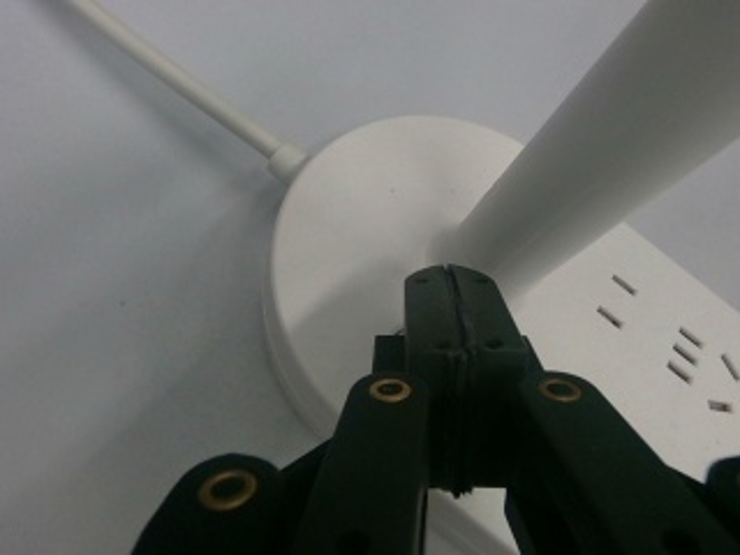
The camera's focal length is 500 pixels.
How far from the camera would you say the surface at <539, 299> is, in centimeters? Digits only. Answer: 12.8
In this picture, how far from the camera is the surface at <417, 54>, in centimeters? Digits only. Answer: 19.7
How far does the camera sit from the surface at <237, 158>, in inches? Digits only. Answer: 6.2
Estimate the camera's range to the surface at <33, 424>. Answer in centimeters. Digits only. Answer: 11.6
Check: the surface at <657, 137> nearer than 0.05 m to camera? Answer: no
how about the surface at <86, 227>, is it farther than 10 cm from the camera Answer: yes
